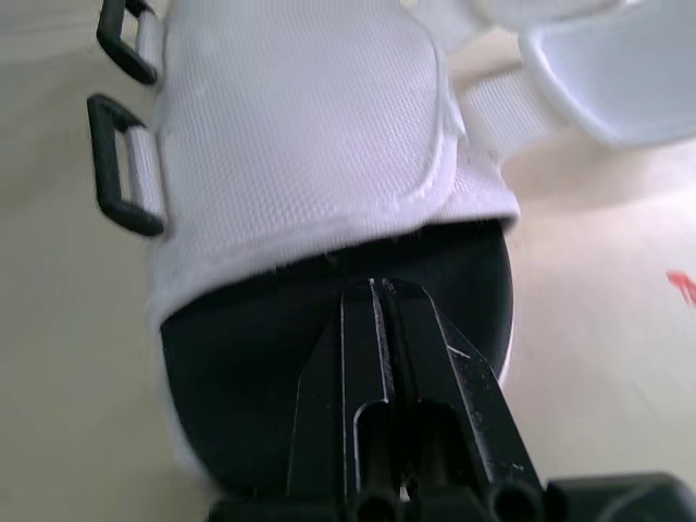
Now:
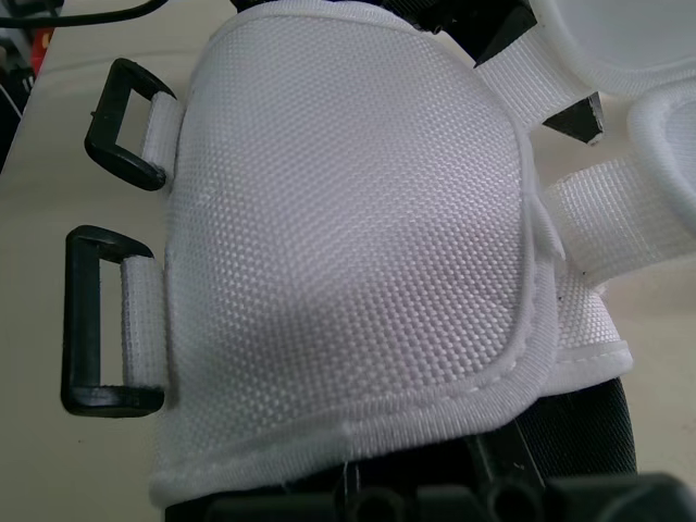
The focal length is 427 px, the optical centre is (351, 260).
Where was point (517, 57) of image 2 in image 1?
out of view
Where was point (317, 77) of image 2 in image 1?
out of view
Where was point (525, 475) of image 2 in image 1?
on the gripper
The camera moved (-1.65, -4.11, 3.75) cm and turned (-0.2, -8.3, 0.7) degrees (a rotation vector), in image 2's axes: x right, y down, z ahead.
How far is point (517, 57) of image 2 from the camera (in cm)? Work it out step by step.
In image 1: out of view, so can't triangulate
Estimated depth ≈ 10.2 cm
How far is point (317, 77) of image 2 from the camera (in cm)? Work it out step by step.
In image 1: out of view, so can't triangulate
Estimated depth ≈ 9.0 cm
